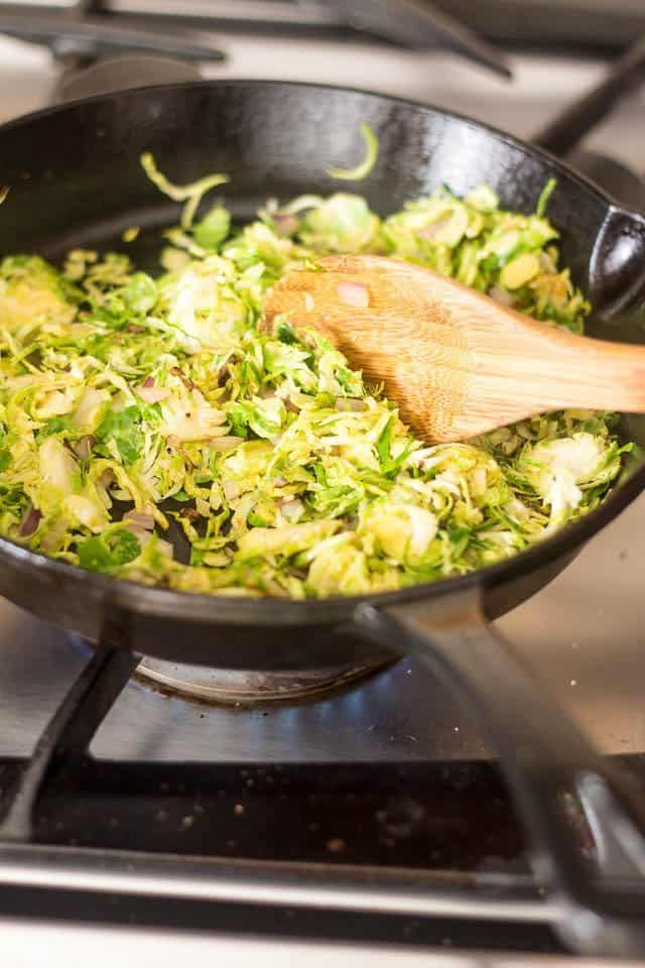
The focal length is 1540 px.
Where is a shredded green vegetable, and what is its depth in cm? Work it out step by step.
Location: (366, 161)
Opposite edges: (346, 180), (375, 135)
Size in pixels = √((375 - 346)² + (180 - 135)²) = 54 px
Physical size ≈ 2.5 cm
Distance from the camera = focal length × physical size / size in pixels = 1540 × 2.5 / 54 = 71.3 cm
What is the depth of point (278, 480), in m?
0.597
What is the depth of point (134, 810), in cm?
51.5
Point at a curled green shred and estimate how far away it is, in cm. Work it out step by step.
Location: (181, 190)
Opposite edges: (141, 166), (202, 198)
Size in pixels = √((202 - 141)² + (198 - 166)²) = 69 px
Physical size ≈ 3.1 cm
Distance from the camera = focal length × physical size / size in pixels = 1540 × 3.1 / 69 = 69.2 cm
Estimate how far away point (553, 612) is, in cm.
59.0
